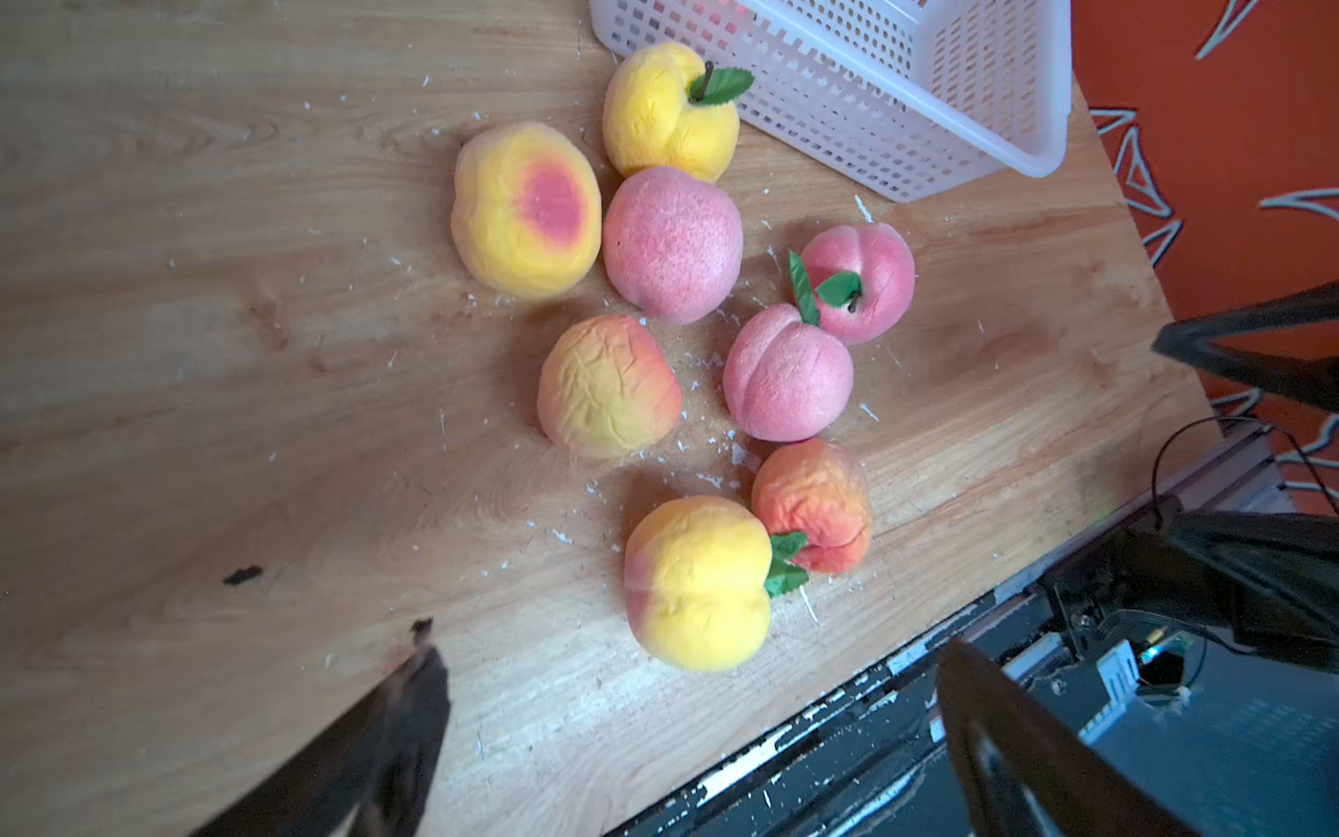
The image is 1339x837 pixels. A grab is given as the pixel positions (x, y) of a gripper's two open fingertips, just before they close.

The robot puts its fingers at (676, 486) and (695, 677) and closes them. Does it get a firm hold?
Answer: Yes

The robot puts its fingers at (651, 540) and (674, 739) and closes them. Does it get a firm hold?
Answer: No

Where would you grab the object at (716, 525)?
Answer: [[680, 482], [704, 678]]

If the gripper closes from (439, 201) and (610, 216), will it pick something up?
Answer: Yes

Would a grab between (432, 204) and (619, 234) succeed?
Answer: Yes

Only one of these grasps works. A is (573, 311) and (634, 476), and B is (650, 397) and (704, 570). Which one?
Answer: A

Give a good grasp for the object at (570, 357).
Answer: [[536, 340], [672, 457]]

